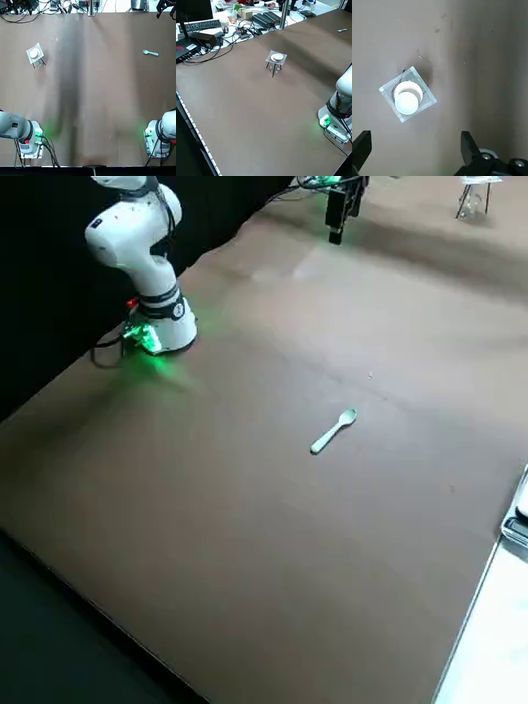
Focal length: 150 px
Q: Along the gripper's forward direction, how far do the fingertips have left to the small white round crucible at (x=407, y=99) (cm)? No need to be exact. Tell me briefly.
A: Around 27 cm forward.
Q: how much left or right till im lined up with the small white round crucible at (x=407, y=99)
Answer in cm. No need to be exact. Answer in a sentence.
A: My estimate is 5 cm left.
